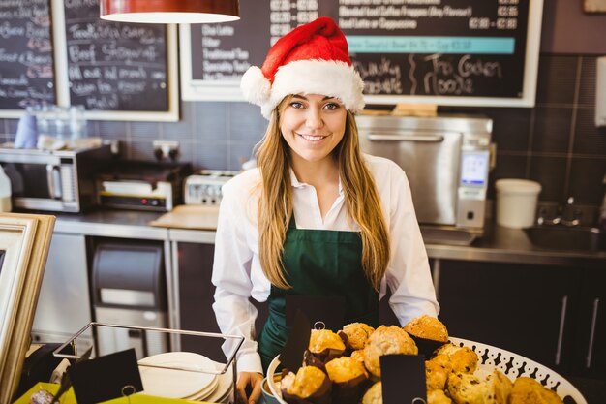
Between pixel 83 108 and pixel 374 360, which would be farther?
pixel 83 108

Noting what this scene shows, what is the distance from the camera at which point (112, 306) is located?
3.07 m

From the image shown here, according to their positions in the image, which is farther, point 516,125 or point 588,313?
point 516,125

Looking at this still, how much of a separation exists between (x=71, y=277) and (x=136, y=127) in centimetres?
101

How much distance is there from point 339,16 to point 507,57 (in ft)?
3.02

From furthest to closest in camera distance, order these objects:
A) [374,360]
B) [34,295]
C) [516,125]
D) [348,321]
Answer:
[516,125]
[348,321]
[34,295]
[374,360]

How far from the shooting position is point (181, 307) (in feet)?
9.86

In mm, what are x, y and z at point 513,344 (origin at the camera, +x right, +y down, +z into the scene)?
(988, 668, 2715)

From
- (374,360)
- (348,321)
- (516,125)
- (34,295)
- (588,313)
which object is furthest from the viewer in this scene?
(516,125)

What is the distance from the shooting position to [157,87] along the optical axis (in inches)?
136

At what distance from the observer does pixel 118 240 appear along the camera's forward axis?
10.1ft

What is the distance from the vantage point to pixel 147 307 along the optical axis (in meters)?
3.04

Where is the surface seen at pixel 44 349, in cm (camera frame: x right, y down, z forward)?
(-59, 33, 131)

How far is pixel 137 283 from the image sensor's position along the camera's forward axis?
3014 millimetres

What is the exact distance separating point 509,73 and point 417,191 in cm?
83

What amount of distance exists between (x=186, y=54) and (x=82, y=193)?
99 cm

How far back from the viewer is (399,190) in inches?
68.9

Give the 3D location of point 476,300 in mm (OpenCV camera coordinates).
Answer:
(819, 465, 2727)

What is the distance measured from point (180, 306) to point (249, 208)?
1449mm

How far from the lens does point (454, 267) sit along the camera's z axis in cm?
272

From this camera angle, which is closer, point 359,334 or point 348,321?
point 359,334

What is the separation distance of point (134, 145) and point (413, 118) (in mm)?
1779

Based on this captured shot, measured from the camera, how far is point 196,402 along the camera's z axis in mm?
1010
